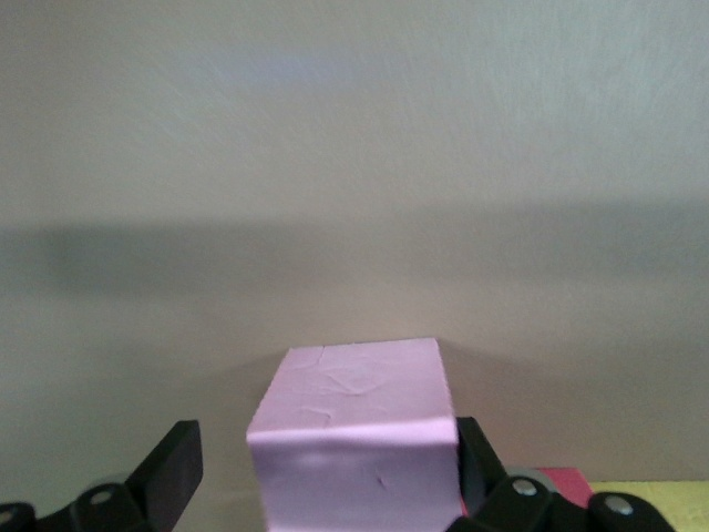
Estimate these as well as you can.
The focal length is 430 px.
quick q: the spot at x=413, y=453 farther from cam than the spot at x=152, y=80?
no

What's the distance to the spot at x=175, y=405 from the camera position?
roughly 20.3 centimetres

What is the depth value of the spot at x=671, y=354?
roughly 18.0 centimetres

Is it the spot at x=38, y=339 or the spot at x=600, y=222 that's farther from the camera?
the spot at x=38, y=339

